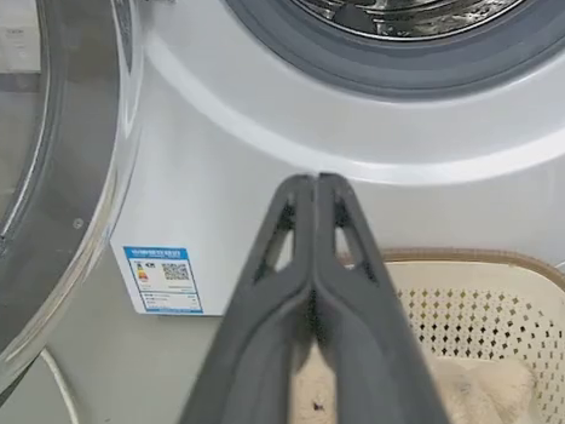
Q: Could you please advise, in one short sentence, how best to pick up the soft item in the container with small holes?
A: Gently pinch a loose fold of the fabric and lift it slowly so it doesn't snag on the rim.
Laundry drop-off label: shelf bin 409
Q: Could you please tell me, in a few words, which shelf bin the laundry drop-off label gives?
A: Shelf bin 409
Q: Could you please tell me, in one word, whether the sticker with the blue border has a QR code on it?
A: Yes
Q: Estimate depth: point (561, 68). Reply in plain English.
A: About 45.2 cm.
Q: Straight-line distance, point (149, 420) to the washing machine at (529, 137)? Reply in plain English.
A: Somewhere around 47.1 cm.
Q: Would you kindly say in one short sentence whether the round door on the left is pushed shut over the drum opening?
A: No, the round door is swung open.
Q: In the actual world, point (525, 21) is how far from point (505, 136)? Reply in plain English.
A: Roughly 10.1 cm.
